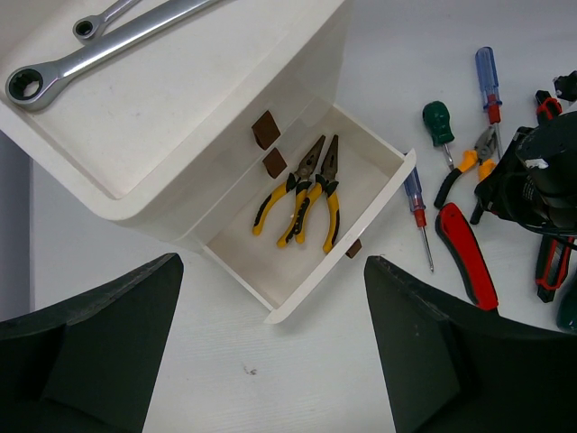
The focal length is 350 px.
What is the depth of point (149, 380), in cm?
11.7
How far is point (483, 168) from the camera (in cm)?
47.7
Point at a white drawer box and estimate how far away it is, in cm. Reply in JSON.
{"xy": [147, 137], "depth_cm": 25.7}
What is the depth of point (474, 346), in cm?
6.3
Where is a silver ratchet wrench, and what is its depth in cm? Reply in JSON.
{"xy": [34, 85], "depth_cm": 26.8}
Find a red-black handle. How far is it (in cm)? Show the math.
Pixel: (453, 229)
Edges: (457, 264), (481, 252)
Size in pixels = √((481 − 457)² + (264 − 252)²) = 27 px
Real size ≈ 3.2 cm
Depth = focal length × real size / size in pixels = 350 × 3.2 / 27 = 41.5 cm
